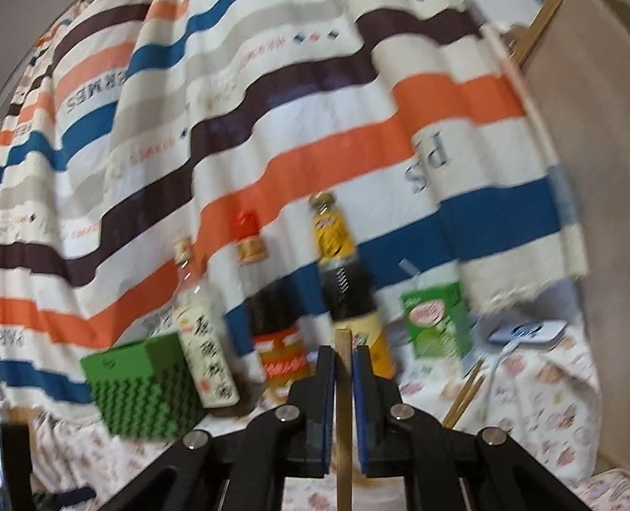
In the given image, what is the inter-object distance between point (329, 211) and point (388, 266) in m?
0.101

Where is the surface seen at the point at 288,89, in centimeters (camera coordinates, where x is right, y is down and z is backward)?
(-3.9, -22.4, -35.8)

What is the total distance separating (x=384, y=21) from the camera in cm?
28.1

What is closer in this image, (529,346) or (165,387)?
(529,346)

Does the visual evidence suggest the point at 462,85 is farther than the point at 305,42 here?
No

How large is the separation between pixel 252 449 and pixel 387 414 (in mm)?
37

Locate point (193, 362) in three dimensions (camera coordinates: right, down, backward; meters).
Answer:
(-0.166, 0.140, -0.362)

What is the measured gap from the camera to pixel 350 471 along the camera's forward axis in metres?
0.104

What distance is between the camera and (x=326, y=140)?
361 millimetres

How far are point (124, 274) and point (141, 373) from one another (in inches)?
6.86

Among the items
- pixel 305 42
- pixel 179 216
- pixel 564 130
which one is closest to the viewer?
pixel 564 130

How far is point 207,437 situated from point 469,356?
317 millimetres

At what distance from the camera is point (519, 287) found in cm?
23.6

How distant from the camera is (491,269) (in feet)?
0.796

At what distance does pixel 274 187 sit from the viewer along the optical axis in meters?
0.378

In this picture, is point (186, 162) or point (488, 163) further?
point (186, 162)

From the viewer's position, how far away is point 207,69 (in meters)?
0.409

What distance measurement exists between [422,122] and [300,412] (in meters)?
0.288

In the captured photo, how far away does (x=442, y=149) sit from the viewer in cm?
26.0

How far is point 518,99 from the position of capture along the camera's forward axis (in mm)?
252

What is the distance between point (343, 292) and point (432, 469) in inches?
10.89

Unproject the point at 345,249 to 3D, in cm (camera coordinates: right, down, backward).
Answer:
(3.3, -0.7, -32.7)

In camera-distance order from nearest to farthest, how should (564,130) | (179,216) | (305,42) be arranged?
(564,130) → (305,42) → (179,216)
